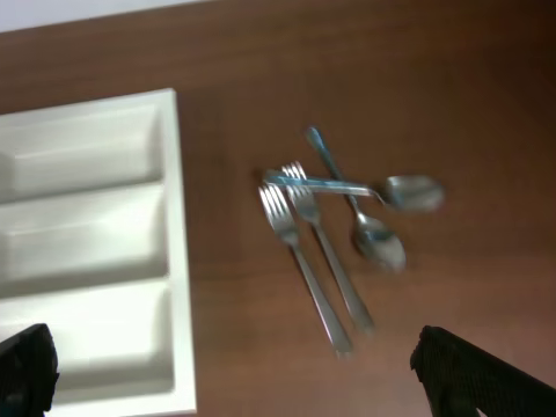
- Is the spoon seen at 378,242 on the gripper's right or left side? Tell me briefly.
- Right for the spoon seen at 378,242.
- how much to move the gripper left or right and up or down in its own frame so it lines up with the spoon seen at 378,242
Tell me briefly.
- The gripper should go 147 millimeters right and 122 millimeters down.
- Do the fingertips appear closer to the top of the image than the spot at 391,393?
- Yes.
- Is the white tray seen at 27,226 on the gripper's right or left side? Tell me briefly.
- Left for the white tray seen at 27,226.
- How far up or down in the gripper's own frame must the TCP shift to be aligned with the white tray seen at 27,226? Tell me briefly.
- Go 130 millimeters down.
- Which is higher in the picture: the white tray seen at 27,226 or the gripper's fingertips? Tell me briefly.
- In the picture, the white tray seen at 27,226 appears higher than the gripper's fingertips.
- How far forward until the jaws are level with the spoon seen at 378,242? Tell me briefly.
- Approx. 266 millimeters.
